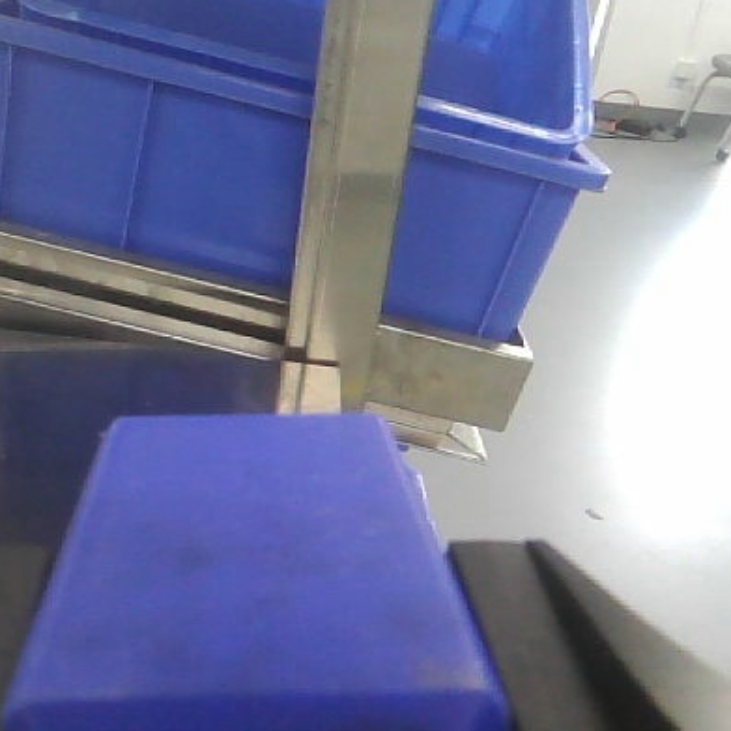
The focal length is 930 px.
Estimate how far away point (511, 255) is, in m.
0.697
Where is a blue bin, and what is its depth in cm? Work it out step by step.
Location: (257, 657)
Edge pixels: (34, 624), (473, 624)
Apparent size = 473 − 34 = 439 px
True size ≈ 4.0 cm
Distance from the camera = focal length × true size / apparent size = 930 × 4.0 / 439 = 8.5 cm
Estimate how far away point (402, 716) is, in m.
0.076
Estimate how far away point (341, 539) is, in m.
0.097
